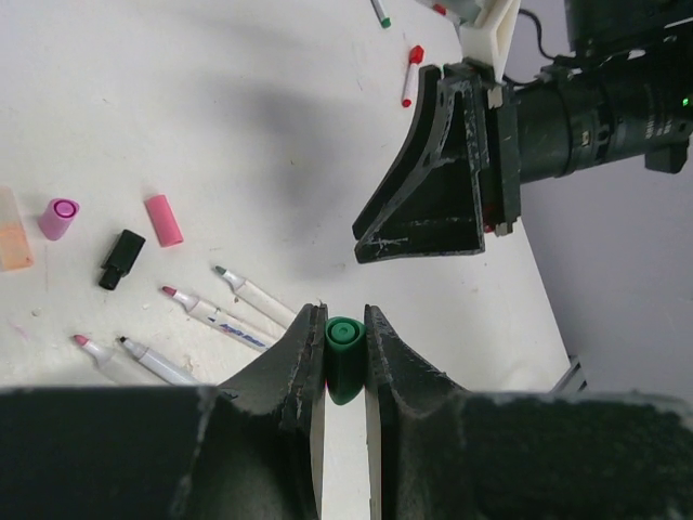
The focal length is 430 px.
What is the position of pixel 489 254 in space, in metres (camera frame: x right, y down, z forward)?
(0.183, -0.013, 0.544)

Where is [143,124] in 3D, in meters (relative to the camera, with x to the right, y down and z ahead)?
(-0.130, -0.090, 0.269)

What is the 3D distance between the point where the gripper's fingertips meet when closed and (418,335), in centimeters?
26.8

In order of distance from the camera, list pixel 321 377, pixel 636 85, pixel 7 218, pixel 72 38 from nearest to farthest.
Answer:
pixel 321 377, pixel 7 218, pixel 636 85, pixel 72 38

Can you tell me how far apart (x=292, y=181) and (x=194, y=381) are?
173 mm

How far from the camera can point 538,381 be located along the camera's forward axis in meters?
0.55

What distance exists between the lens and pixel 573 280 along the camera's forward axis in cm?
64.6

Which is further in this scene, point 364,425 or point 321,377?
point 364,425

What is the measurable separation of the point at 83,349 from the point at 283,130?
0.723 feet

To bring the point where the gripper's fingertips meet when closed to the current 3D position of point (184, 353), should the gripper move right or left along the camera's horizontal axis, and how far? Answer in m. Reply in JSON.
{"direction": "left", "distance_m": 0.096}

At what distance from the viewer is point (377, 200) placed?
292 millimetres

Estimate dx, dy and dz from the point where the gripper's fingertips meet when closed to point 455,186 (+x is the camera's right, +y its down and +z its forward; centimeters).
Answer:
(6.2, -6.3, 9.5)

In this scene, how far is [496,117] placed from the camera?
0.22 metres

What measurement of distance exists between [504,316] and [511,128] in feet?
1.15

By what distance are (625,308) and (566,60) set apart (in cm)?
49.2

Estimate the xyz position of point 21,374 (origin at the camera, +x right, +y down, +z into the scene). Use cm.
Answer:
(-15.3, 5.1, 19.7)

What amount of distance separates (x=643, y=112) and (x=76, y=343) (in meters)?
0.32

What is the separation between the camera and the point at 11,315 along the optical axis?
200mm

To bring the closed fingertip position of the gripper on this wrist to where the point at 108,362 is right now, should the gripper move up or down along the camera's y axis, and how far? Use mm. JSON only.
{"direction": "down", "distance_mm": 32}

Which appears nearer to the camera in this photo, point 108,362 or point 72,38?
point 108,362

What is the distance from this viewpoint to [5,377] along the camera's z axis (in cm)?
19.3

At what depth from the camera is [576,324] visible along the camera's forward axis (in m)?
0.66

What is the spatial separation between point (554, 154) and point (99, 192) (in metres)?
0.26

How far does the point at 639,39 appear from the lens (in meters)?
0.23

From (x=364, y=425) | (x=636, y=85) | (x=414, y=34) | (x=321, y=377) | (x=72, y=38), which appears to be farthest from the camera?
(x=414, y=34)

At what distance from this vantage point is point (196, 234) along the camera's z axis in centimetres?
27.5
